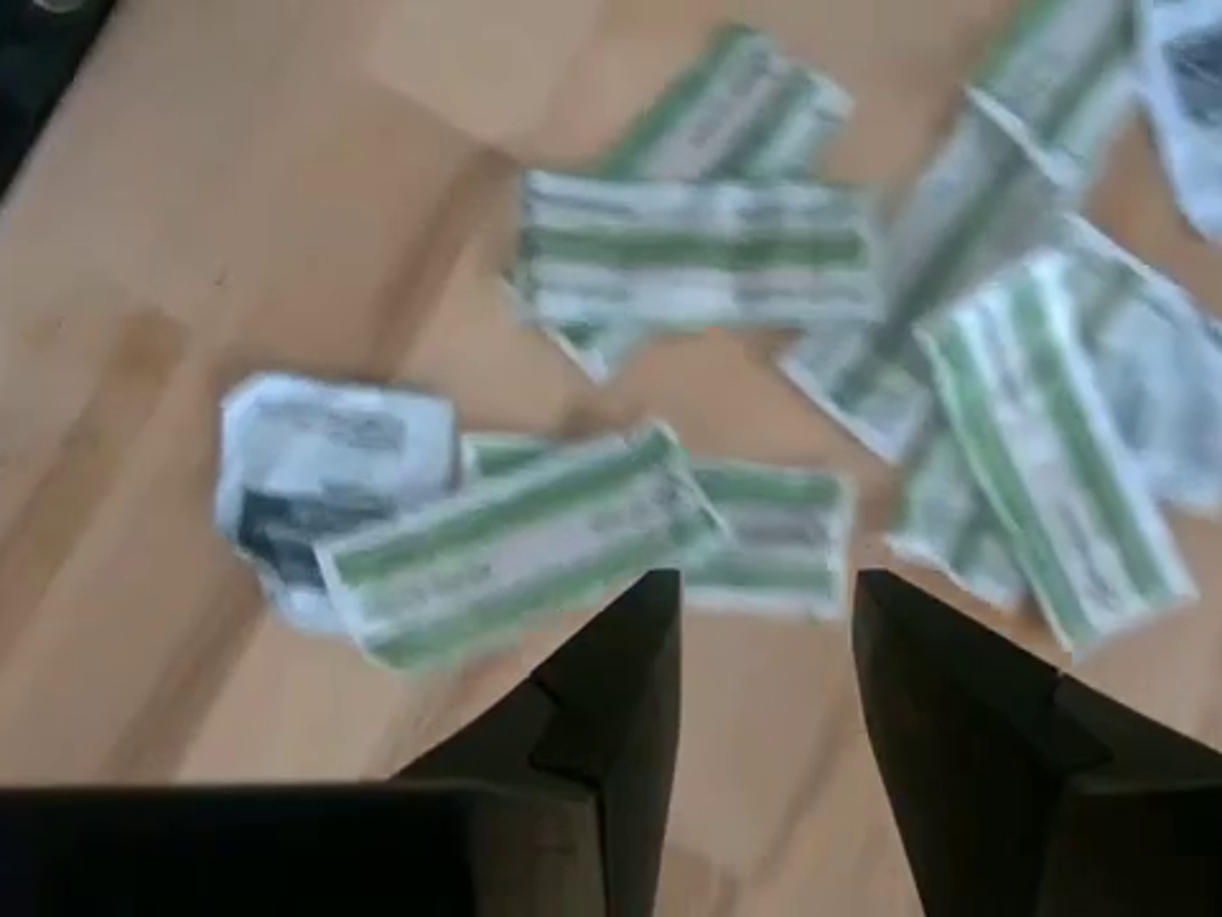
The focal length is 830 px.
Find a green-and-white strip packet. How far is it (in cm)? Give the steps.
Pixel: (512, 551)
Endpoints: (343, 616), (692, 481)
Apparent size = √((692 - 343)² + (616 - 481)²) = 374 px
Actual size ≈ 8.1 cm
Depth = focal length · actual size / apparent size = 830 · 8.1 / 374 = 18.0 cm
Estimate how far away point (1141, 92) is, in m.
0.19
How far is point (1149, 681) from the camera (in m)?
0.19
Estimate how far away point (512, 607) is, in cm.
18.3
